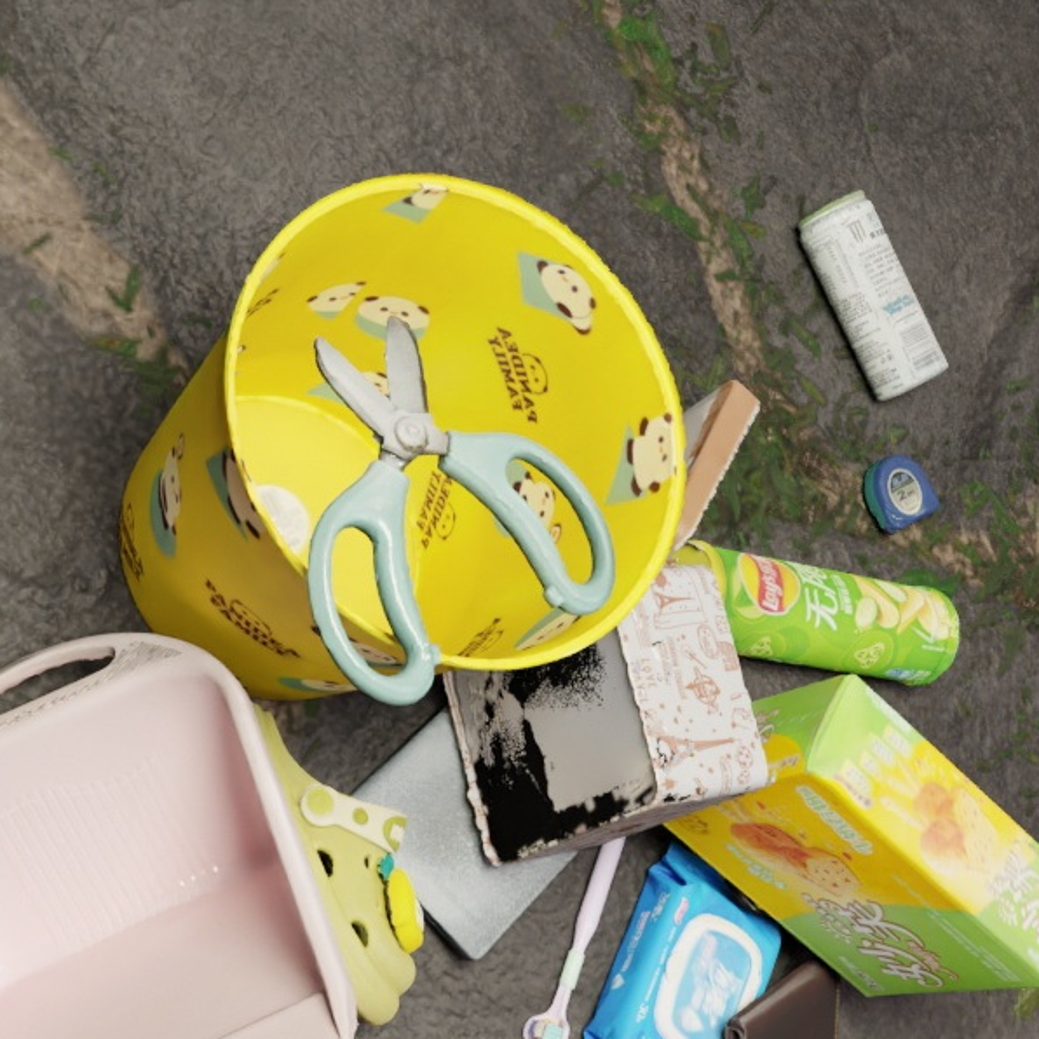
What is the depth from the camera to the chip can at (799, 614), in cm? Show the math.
Opposite edges: (673, 559), (958, 618)
Actual size across the view: about 19.7 cm
Size in the image = sqrt((958 - 673)^2 + (618 - 559)^2) = 291 px
Focal length: about 1600 px
Depth = focal length * actual size / size in the image = 1600 * 19.7 / 291 = 108.3 cm
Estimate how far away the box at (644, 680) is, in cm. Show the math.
Opposite edges: (741, 385), (489, 862)
Actual size across the view: about 30.7 cm
Size in the image = sqrt((741 - 489)^2 + (862 - 385)^2) = 539 px
Depth = focal length * actual size / size in the image = 1600 * 30.7 / 539 = 91.1 cm
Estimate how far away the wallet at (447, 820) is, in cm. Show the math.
Opposite edges: (386, 761), (524, 913)
Actual size across the view: about 12.0 cm
Size in the image = sqrt((524 - 386)^2 + (913 - 761)^2) = 205 px
Depth = focal length * actual size / size in the image = 1600 * 12.0 / 205 = 93.7 cm
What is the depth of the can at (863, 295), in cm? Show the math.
Opposite edges: (828, 203), (915, 388)
Actual size across the view: about 15.1 cm
Size in the image = sqrt((915 - 828)^2 + (388 - 203)^2) = 204 px
Depth = focal length * actual size / size in the image = 1600 * 15.1 / 204 = 118.4 cm
